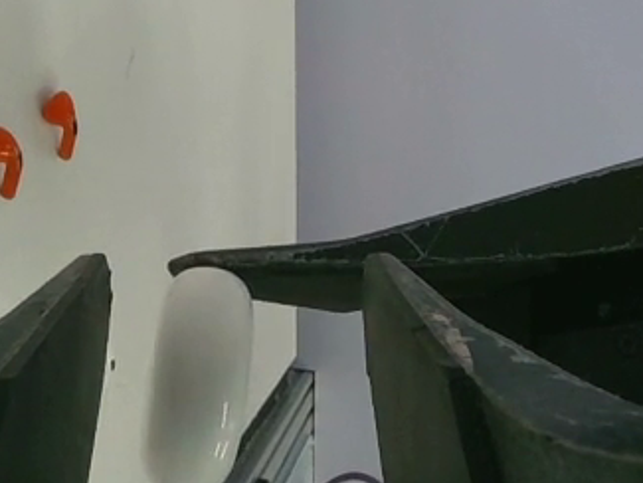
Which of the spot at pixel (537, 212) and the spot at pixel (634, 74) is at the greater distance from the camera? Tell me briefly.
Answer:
The spot at pixel (634, 74).
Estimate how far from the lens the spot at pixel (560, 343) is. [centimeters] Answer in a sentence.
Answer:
It's 19.8 centimetres away.
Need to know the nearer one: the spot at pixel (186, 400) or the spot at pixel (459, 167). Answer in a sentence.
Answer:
Pretty sure it's the spot at pixel (186, 400).
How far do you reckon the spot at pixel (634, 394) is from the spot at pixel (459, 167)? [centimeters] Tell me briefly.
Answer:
63.7 centimetres
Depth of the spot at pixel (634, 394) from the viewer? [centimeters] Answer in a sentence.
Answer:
It's 18.4 centimetres away.
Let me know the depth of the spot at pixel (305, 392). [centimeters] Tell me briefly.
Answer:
Approximately 85.6 centimetres.
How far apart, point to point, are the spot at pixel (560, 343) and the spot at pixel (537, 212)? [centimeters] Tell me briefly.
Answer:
Roughly 3.5 centimetres in a straight line.
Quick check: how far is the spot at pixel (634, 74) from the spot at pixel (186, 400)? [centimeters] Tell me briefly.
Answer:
Around 70.2 centimetres, point to point.
